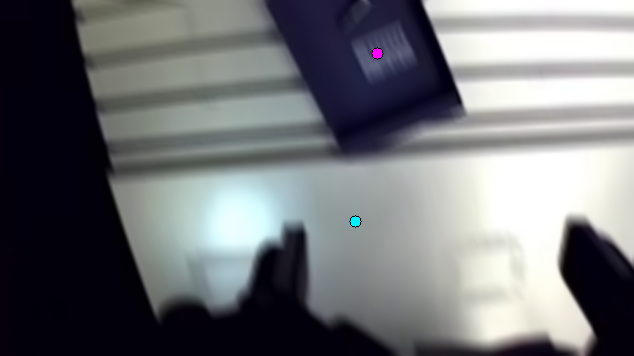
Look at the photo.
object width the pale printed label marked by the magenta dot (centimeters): 3.7
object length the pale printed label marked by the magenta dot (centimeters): 5.2
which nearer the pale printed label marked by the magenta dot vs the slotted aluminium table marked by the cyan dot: pale printed label
